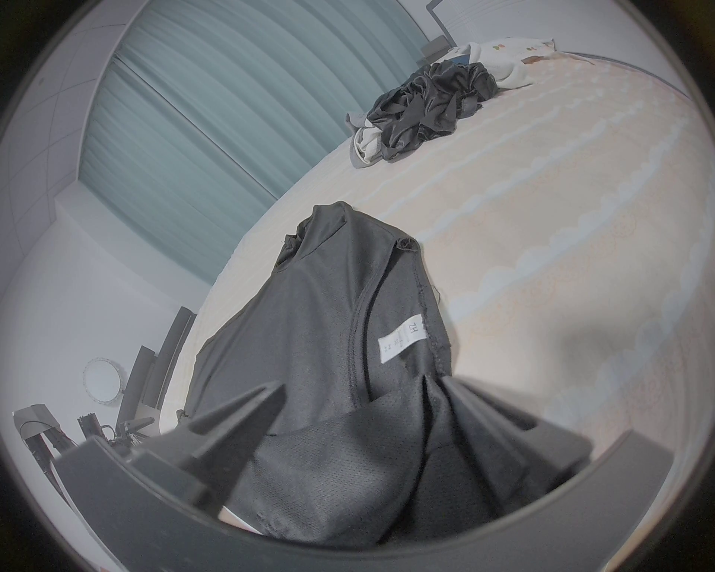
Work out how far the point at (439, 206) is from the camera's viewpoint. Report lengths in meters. 0.170 m
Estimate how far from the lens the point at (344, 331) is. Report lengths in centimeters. 15.4 cm
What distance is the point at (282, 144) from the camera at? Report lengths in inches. 46.3 in
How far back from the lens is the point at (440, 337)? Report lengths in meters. 0.101 m
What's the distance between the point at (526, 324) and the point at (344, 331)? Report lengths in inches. 4.9 in
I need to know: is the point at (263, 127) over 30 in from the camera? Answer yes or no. Yes
